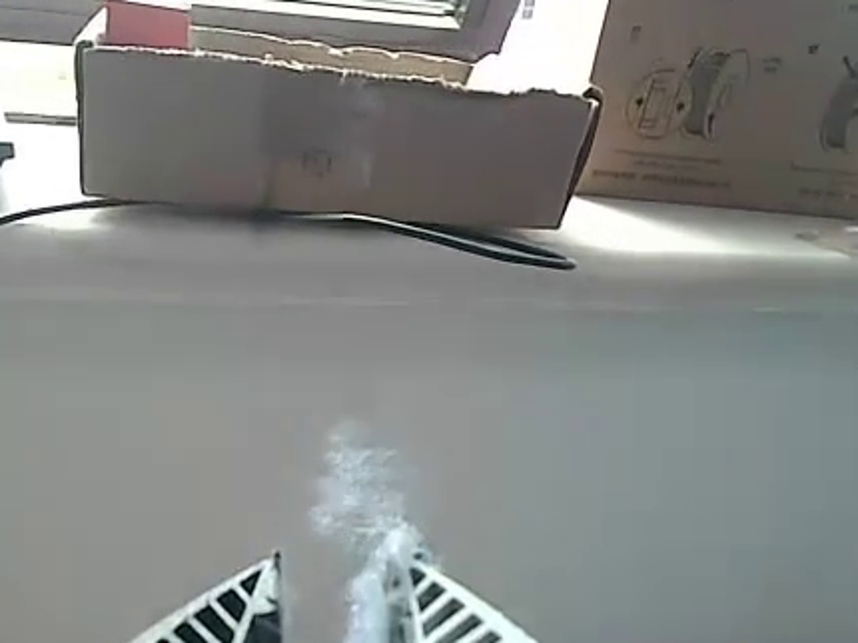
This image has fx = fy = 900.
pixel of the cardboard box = (312,148)
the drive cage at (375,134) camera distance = drive cage not visible
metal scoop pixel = no metal scoop in view
